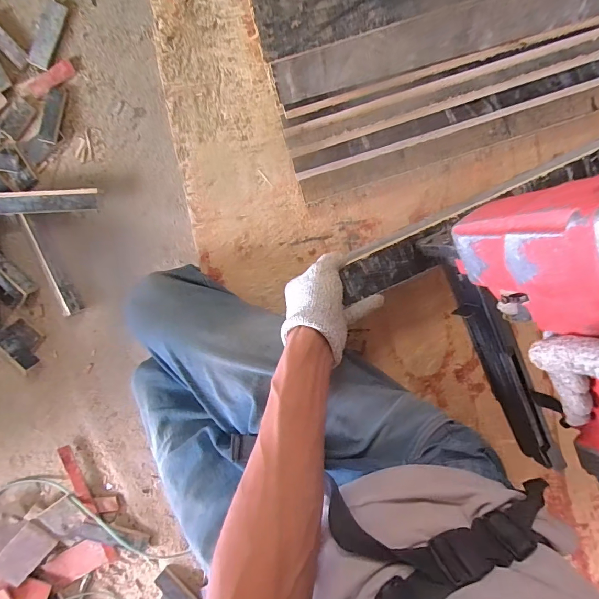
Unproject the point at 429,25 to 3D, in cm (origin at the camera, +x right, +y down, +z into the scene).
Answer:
(12.6, -26.5, 35.8)

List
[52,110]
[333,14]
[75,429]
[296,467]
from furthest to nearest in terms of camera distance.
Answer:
[75,429] → [52,110] → [333,14] → [296,467]

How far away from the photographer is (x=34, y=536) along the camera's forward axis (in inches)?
53.89

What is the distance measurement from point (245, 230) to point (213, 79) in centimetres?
19.0

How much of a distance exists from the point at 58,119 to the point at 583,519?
4.907ft

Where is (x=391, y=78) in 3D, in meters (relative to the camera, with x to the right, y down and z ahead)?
(0.100, -0.240, 0.403)

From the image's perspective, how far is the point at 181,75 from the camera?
47.1 cm

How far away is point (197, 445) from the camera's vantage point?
50.6 cm

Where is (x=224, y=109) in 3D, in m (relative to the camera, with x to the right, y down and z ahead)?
(-0.096, -0.243, 0.474)

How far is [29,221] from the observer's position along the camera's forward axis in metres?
1.110

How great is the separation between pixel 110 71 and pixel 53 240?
52.2 centimetres

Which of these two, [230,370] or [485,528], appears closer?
[485,528]

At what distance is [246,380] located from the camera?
432 mm

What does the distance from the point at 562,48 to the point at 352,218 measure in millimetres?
290

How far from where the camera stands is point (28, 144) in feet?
3.590

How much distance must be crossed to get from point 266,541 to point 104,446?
1.293 m

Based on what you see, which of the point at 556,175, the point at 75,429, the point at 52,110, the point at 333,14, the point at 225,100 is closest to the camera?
the point at 333,14

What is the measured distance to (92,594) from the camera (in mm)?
1441

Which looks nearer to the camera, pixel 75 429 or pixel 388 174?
pixel 388 174

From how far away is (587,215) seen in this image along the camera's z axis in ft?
0.646

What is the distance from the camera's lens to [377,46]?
372 millimetres

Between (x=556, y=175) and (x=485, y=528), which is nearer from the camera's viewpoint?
(x=485, y=528)

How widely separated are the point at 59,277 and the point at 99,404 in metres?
0.465
